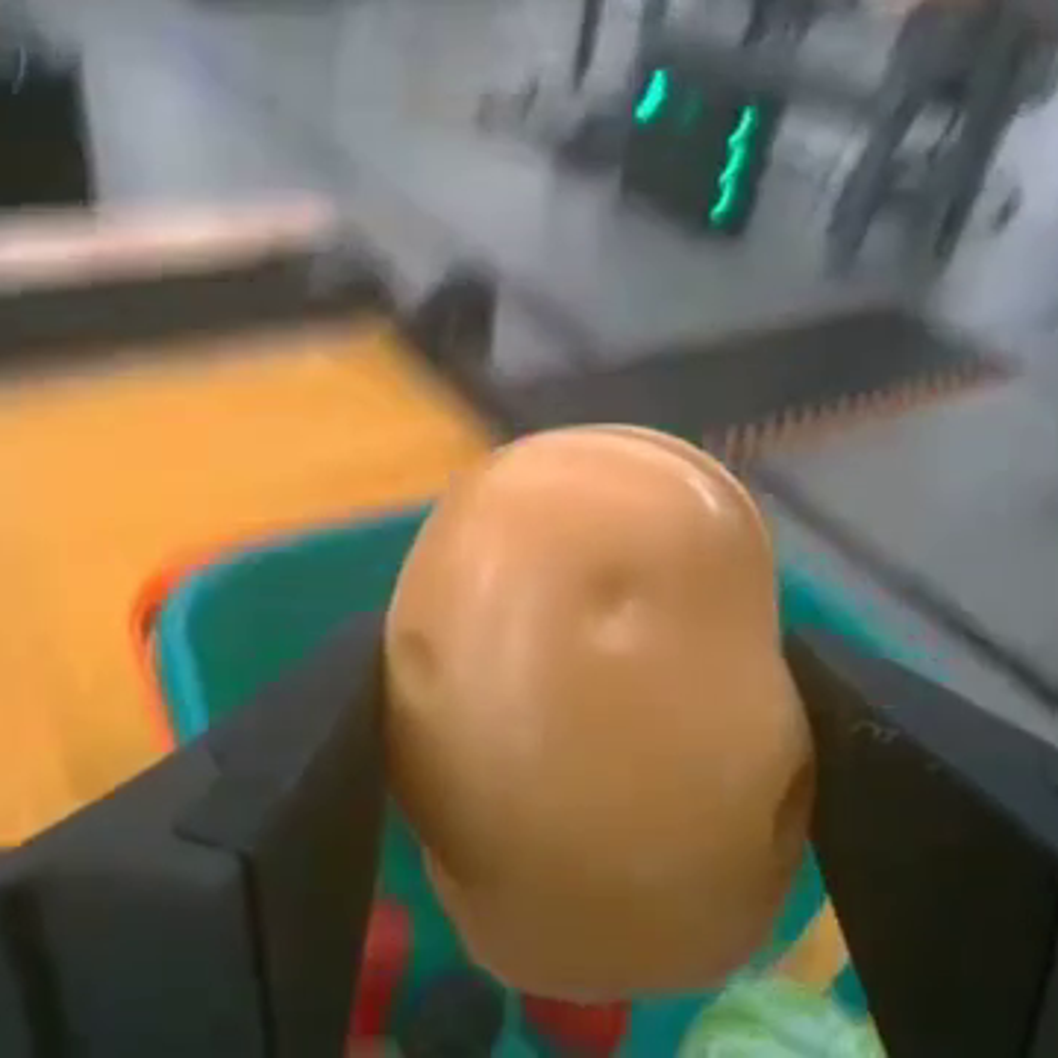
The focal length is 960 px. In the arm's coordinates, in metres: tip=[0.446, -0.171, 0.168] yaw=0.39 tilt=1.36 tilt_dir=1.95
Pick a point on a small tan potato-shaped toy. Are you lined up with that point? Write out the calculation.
Small tan potato-shaped toy: at (580, 700)
Going straight down, the gripper lands at: (580, 685)
Error right in the image ~ -0.003 m
Error up in the image ~ -0.017 m
Image right, in the arm's axes = (cos(yaw), sin(yaw)) = (cos(0.39), sin(0.39)) = (0.925, 0.380)
Image up, in the arm's axes = (-sin(yaw), cos(yaw)) = (-0.380, 0.925)
Move = error right * image right + error up * image up = -0.003 * (0.925, 0.380) + (-0.017) * (-0.380, 0.925) = (0.004, -0.017) m
New position = tip + move = (0.446, -0.171) + (0.004, -0.017) = (0.450, -0.188) m
Distance to move = sqrt(0.004**2 + (-0.017)**2) = 0.017 m
Lined up (within 0.02 m)? 0.017 < 0.02, so yes
